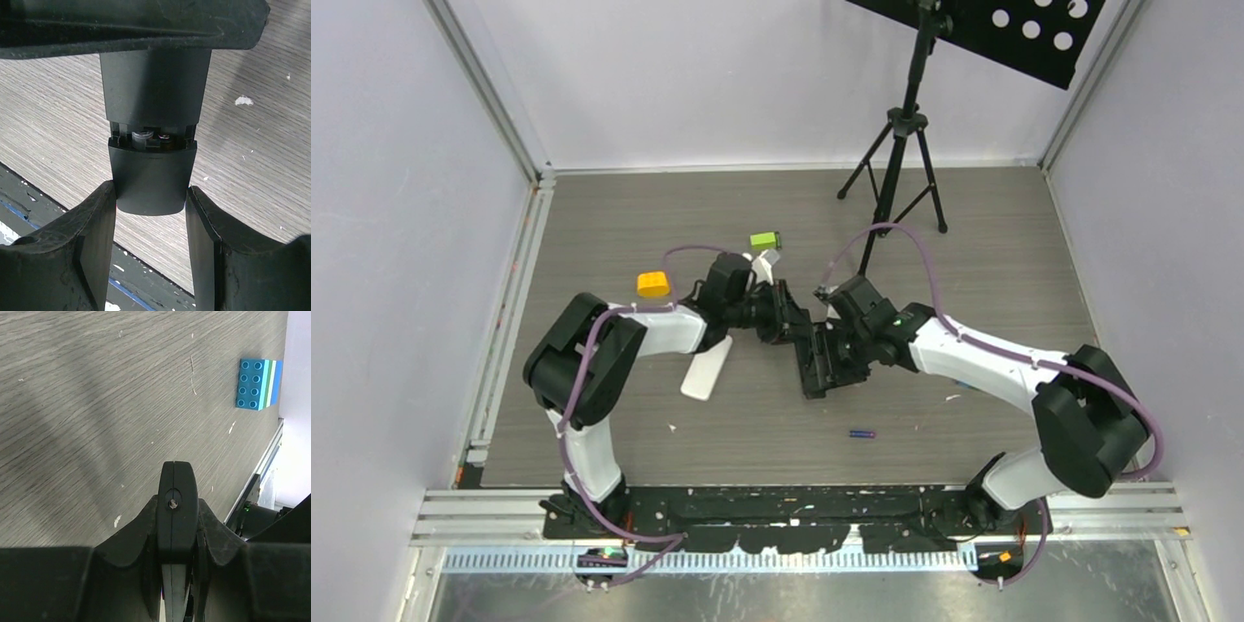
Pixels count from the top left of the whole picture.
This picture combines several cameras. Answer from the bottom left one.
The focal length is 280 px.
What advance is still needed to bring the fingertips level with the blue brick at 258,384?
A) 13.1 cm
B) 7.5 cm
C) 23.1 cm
C
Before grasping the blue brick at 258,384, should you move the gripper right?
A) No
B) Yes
B
